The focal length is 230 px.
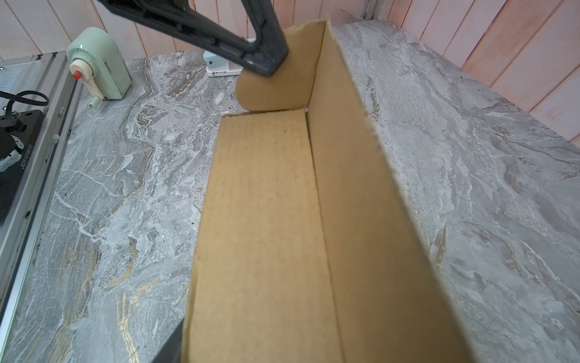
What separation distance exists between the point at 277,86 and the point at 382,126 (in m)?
0.295

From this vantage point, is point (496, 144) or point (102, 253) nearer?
point (102, 253)

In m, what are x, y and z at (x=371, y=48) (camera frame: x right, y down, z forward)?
(0.171, -0.268, 0.537)

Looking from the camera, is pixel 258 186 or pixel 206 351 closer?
pixel 206 351

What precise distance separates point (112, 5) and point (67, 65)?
1.758 feet

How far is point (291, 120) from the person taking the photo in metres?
0.131

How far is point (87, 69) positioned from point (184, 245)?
0.307m

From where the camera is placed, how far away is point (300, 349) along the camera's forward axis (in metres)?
0.061

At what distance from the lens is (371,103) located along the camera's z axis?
0.418 m

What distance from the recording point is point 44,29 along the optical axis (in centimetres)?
43.5

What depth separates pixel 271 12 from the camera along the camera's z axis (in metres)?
0.106

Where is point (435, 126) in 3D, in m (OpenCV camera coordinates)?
(0.221, -0.079, 0.392)

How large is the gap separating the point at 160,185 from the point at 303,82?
0.798 ft

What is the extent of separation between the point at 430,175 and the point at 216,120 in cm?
31.6

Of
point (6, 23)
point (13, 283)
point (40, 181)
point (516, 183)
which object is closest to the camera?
point (13, 283)

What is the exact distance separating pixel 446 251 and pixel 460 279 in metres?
0.028

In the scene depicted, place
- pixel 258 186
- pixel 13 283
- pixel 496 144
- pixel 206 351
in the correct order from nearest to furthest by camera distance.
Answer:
pixel 206 351
pixel 258 186
pixel 13 283
pixel 496 144

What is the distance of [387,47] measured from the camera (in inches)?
21.39

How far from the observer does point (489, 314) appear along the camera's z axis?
0.233 m

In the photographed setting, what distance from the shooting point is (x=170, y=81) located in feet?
1.388

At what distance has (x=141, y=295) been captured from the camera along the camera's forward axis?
20.9 cm

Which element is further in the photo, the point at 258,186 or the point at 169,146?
the point at 169,146

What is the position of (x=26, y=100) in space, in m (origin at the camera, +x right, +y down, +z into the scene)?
(-0.424, -0.121, 0.325)
